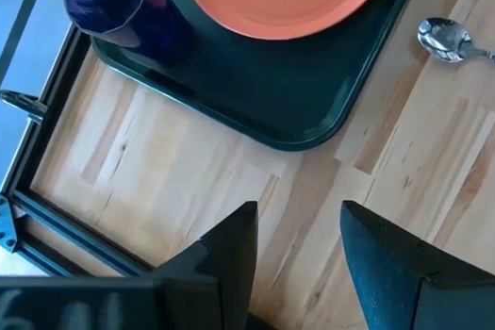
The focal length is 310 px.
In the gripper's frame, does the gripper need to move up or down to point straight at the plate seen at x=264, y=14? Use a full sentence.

To aim directly at the plate seen at x=264, y=14, the end effector must shift, in its own frame, up.

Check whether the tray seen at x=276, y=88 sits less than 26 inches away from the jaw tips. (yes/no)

Yes.

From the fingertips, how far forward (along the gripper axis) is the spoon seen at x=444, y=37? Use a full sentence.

To be level with the spoon seen at x=444, y=37, the gripper must still advance 24.0 centimeters.

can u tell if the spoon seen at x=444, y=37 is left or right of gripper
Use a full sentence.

Relative to the end effector, the spoon seen at x=444, y=37 falls on the right.

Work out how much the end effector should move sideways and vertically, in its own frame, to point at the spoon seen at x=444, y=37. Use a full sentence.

The in-plane displacement from the gripper axis to the spoon seen at x=444, y=37 amounts to 16.2 centimeters right and 7.1 centimeters up.

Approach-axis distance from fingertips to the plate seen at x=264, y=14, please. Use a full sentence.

The gripper's remaining advance to be level with the plate seen at x=264, y=14 is 30.0 centimeters.

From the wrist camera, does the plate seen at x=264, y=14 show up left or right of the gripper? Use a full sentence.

Compared with the jaws, the plate seen at x=264, y=14 is off to the left.

